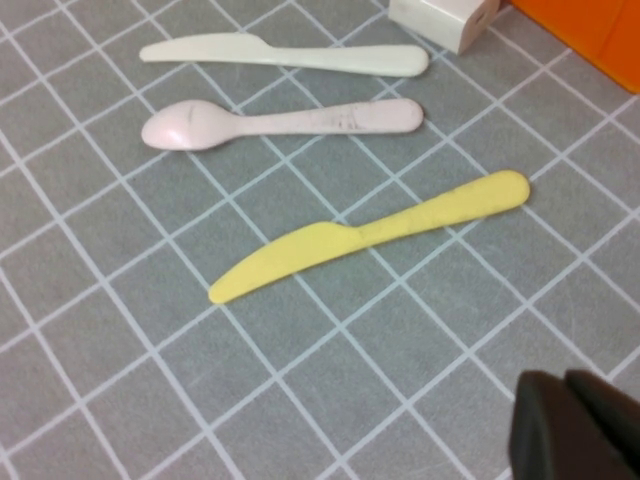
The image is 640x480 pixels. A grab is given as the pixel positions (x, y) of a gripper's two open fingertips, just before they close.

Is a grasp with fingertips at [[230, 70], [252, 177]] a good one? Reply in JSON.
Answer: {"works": false, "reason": "slips"}

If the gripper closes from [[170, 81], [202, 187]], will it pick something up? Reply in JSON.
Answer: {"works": true}

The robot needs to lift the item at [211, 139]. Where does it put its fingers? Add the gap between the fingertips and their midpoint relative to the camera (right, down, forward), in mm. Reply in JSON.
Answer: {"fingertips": [[186, 169], [193, 92]], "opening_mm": 56, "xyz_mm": [-75, -74, 357]}

